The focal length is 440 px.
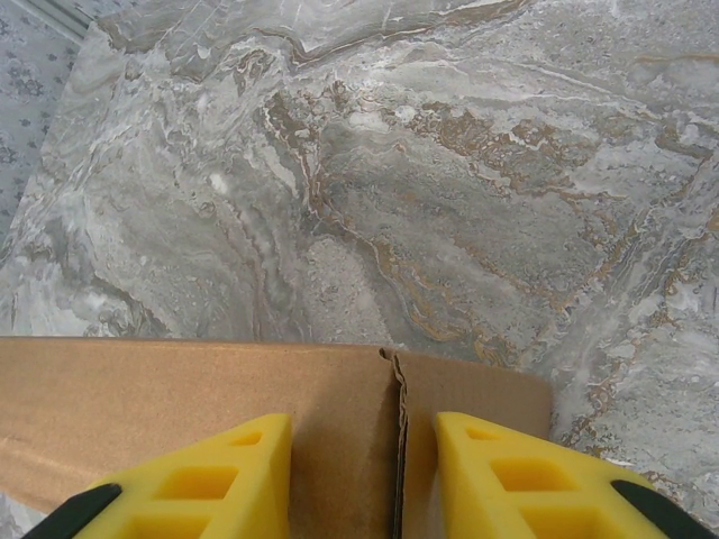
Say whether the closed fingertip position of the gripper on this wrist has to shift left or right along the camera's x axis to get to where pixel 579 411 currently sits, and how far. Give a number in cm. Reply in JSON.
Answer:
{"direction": "right", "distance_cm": 10.4}

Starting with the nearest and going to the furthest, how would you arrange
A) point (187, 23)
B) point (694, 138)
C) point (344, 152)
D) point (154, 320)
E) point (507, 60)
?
point (694, 138), point (507, 60), point (344, 152), point (154, 320), point (187, 23)

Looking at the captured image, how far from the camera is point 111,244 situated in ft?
1.544

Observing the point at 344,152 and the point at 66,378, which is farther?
the point at 344,152

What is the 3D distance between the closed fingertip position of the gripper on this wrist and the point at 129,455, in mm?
71

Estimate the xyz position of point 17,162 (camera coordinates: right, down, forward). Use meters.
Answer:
(-0.538, -0.169, 0.680)

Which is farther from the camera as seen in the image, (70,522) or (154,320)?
(154,320)

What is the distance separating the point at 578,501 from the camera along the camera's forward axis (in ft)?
0.193

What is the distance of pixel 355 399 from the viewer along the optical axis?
9.1 centimetres

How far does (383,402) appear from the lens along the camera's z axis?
88mm

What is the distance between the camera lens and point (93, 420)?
0.134m

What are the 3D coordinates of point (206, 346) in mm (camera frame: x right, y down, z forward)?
(-43, 21, 120)

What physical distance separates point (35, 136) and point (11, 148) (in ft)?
0.130

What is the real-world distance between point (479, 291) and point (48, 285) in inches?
20.48

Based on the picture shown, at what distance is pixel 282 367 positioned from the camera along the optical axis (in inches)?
4.07

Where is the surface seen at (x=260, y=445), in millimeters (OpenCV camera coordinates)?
(-18, 31, 77)

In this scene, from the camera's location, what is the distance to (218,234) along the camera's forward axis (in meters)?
0.382

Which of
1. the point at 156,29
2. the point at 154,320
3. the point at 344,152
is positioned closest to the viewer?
the point at 344,152

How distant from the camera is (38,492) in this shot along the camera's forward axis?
0.134 metres

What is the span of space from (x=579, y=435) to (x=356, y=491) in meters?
0.165

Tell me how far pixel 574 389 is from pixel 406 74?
0.238 meters

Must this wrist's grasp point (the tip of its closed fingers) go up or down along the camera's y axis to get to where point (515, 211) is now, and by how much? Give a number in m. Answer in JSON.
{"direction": "up", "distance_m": 0.069}

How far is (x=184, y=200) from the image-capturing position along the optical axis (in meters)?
0.421

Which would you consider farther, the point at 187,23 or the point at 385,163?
the point at 187,23

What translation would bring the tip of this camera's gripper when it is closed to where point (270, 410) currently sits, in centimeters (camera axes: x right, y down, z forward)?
(-2.2, -0.3, 0.7)

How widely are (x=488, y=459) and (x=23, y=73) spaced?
0.873 m

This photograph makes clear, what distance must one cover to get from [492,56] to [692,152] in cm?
13.4
